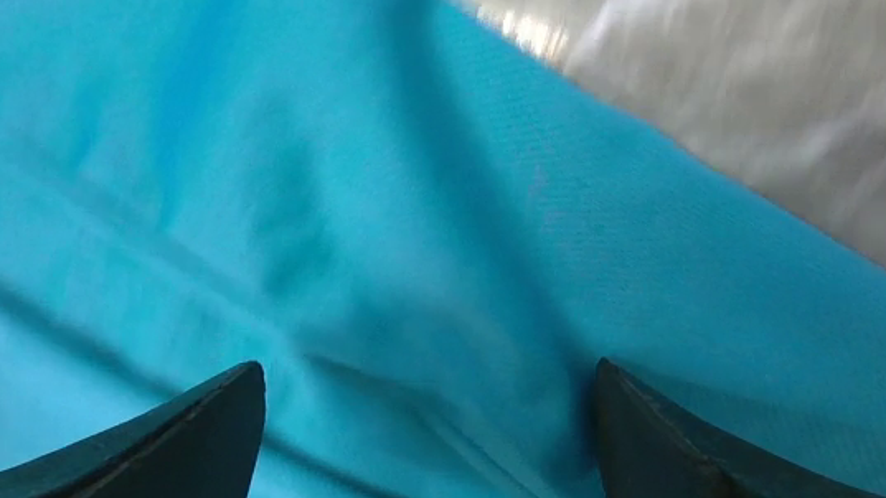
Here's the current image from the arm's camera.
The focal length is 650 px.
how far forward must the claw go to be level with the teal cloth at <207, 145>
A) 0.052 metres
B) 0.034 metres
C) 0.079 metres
A) 0.052 metres
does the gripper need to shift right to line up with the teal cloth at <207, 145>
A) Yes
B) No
B) No
